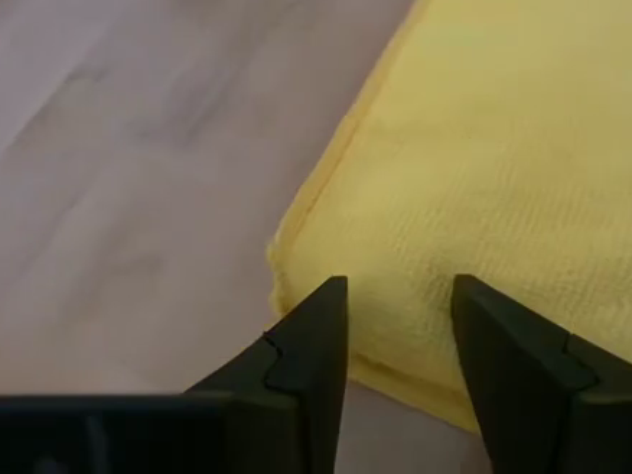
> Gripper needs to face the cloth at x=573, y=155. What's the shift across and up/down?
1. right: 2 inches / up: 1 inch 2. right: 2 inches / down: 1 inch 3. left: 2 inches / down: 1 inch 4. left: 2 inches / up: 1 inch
1.
